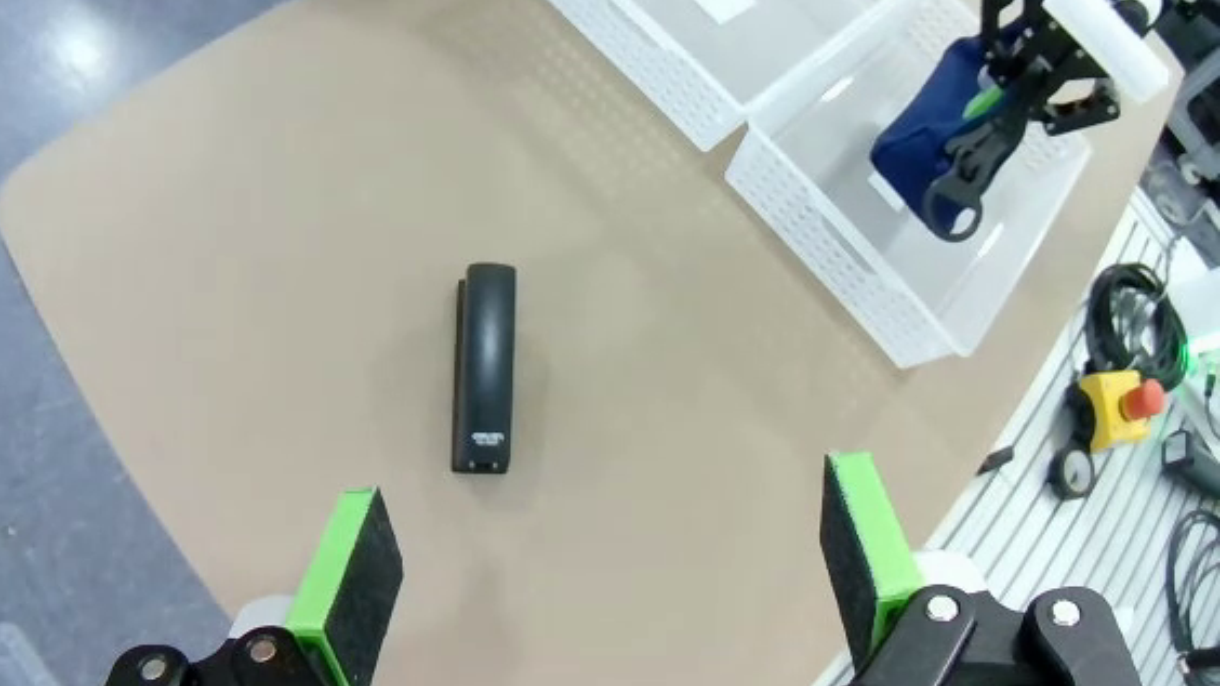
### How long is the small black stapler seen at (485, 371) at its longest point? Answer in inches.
around 4.6 inches

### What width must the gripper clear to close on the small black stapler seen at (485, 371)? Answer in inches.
around 1.3 inches

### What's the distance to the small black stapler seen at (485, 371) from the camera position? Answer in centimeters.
around 42.1 centimeters

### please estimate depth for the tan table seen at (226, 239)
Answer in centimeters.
around 47.5 centimeters

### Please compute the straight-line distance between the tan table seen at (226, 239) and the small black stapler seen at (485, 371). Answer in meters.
around 0.193 meters

